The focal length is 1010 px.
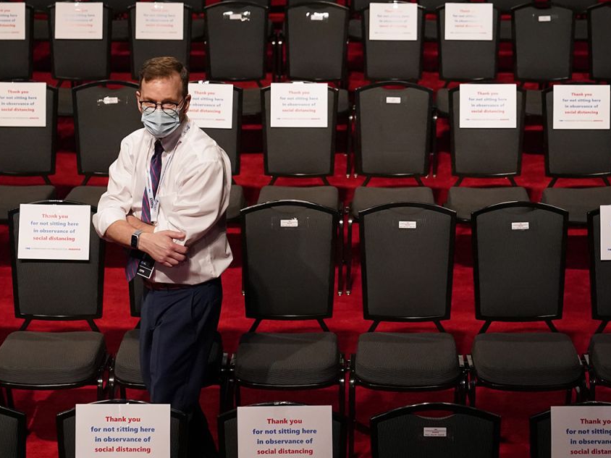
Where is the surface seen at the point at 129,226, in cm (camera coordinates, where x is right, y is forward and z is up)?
(-61, 355, 1)

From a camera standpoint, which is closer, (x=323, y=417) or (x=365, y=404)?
(x=323, y=417)

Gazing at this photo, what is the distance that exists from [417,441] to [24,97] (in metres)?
3.38

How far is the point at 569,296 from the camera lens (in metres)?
5.30

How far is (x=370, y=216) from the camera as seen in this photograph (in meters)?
4.45

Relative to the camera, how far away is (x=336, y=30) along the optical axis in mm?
6457

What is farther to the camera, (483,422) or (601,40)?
(601,40)

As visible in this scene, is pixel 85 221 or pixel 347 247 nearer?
pixel 85 221

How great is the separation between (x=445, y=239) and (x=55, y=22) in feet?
11.0

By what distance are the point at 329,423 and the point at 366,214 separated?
4.80 feet

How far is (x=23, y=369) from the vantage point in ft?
13.7

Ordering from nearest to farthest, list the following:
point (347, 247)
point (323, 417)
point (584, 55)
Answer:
point (323, 417) → point (347, 247) → point (584, 55)

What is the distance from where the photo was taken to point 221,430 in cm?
320

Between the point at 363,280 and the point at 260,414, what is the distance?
145cm

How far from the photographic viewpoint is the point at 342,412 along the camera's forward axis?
4.15 m

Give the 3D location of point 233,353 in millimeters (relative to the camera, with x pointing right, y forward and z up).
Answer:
(-313, 4428, -543)

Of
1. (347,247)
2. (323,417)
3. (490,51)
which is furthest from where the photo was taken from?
(490,51)

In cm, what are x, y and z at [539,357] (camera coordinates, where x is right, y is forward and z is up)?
(97, 417, -53)

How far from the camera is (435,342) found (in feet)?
14.1

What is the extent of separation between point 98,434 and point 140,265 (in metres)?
0.65

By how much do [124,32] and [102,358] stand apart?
3802mm

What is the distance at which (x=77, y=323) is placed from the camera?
530cm

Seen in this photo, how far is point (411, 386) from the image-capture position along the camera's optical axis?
4103 mm
